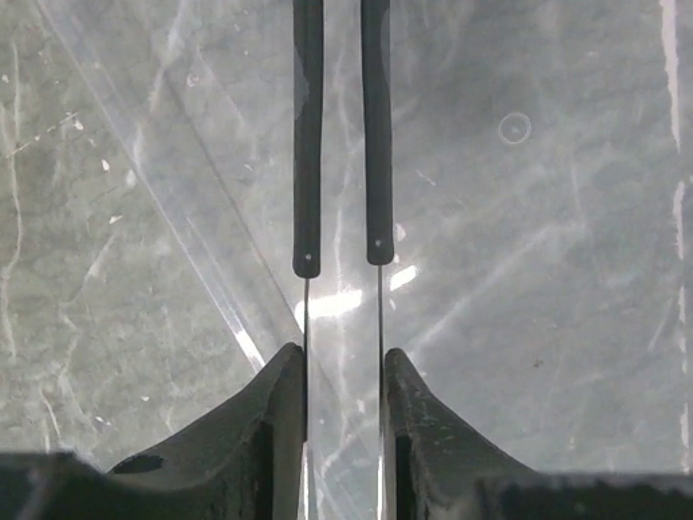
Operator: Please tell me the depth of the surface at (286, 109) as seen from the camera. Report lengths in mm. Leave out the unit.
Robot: 203
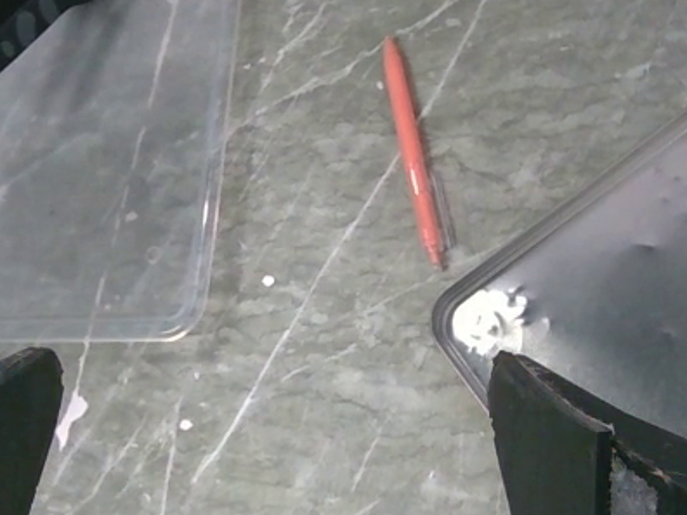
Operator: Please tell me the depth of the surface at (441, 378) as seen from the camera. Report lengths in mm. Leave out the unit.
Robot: 382
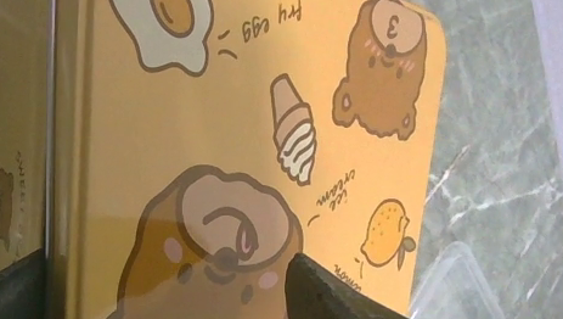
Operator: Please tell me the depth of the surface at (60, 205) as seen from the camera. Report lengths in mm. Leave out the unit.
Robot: 112
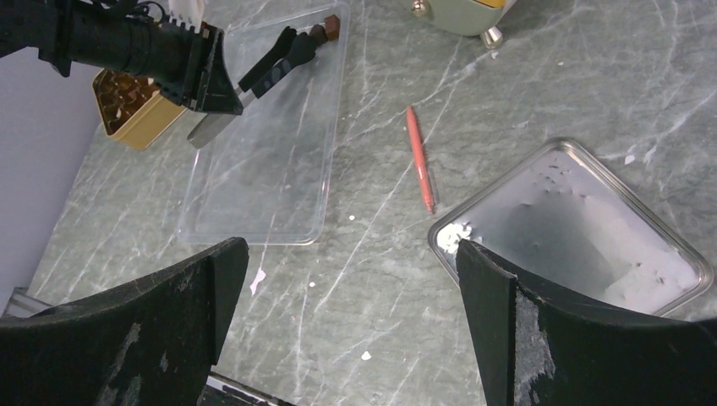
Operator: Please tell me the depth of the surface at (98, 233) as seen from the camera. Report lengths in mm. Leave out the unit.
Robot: 639
